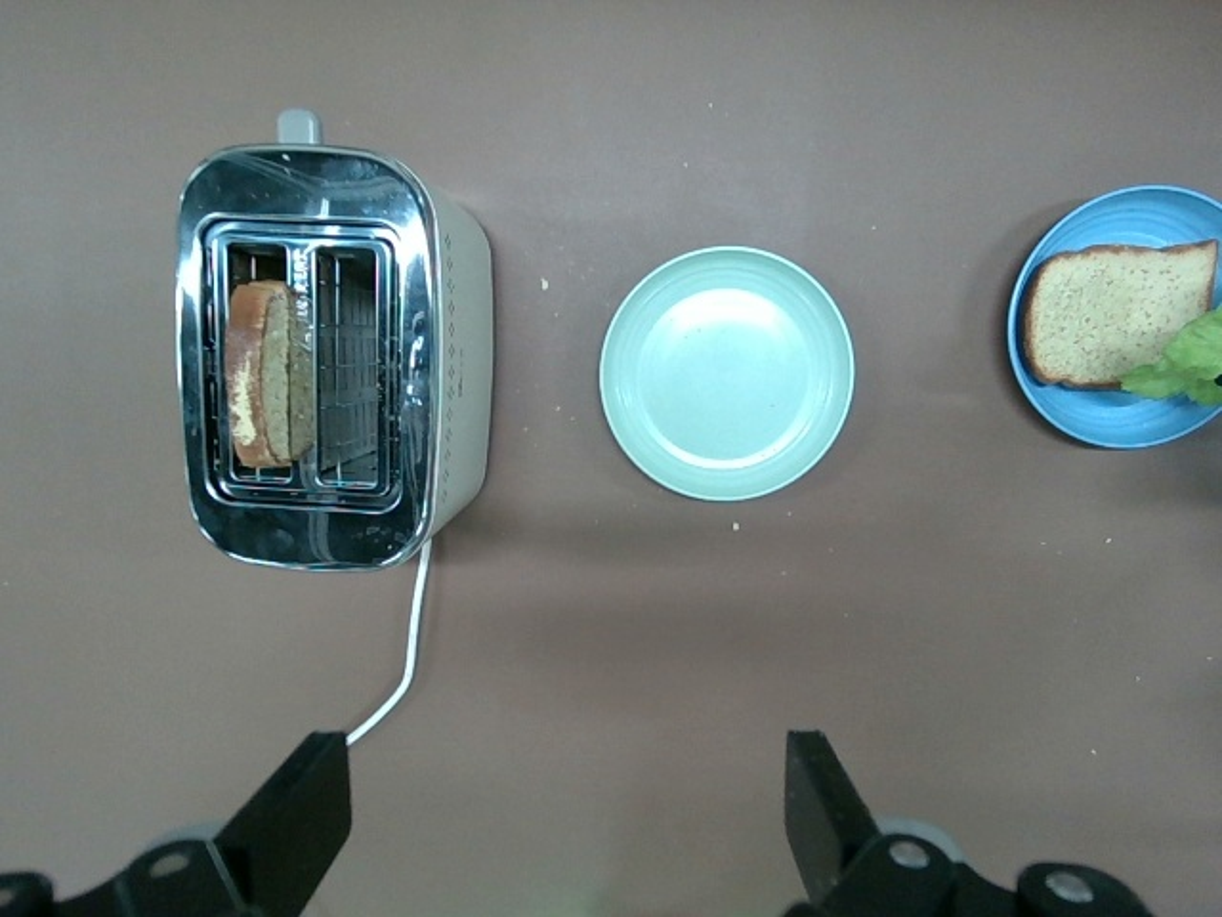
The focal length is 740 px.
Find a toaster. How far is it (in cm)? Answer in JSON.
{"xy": [384, 262], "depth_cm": 41.8}
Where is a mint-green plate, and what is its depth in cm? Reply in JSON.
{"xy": [728, 348], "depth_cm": 59.3}
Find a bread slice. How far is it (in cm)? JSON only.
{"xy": [1104, 310], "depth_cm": 56.3}
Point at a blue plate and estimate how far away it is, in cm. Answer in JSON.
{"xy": [1152, 214], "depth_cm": 56.6}
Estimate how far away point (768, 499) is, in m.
0.620
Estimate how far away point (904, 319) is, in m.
0.593
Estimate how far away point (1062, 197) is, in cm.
57.5
